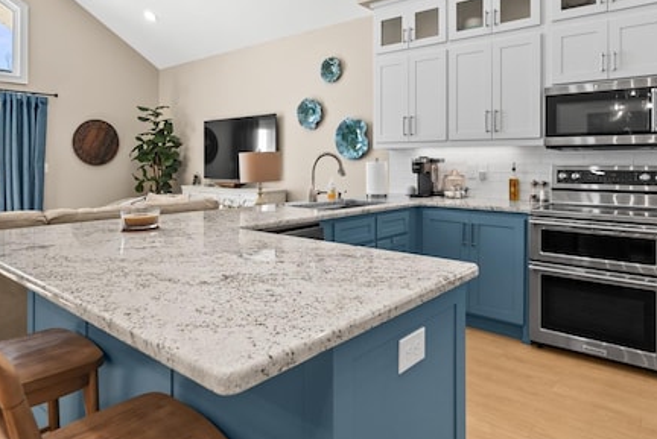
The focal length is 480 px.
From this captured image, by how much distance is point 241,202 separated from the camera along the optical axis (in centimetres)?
562

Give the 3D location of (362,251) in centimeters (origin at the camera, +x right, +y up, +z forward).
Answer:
(11, -10, 163)

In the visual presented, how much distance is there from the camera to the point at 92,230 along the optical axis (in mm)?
2146

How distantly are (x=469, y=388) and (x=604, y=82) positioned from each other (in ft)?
6.91

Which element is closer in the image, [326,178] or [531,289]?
[531,289]

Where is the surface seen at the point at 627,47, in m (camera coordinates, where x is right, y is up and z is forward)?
(1.89, 1.10, 3.08)

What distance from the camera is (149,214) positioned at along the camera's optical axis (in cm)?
216

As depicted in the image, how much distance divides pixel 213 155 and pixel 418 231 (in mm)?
3415

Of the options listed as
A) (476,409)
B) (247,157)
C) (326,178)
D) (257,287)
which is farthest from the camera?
(326,178)

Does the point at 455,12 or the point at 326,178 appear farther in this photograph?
the point at 326,178

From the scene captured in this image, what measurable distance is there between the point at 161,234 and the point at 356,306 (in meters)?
1.26

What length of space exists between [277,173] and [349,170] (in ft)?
5.23

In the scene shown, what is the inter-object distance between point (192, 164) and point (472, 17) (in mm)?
4423

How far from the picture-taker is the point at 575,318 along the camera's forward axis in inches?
125

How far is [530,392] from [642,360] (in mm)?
753

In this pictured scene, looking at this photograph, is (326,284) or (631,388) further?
(631,388)

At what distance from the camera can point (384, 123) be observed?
427 centimetres

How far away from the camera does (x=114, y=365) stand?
1488 millimetres

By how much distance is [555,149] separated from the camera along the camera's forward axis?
3.63m

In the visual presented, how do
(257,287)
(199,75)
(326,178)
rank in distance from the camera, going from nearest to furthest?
(257,287) → (326,178) → (199,75)

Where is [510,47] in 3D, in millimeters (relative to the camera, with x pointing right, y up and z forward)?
(1344, 1283, 3545)

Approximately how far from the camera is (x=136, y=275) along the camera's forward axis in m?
1.28

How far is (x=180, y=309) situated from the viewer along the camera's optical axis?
100 centimetres
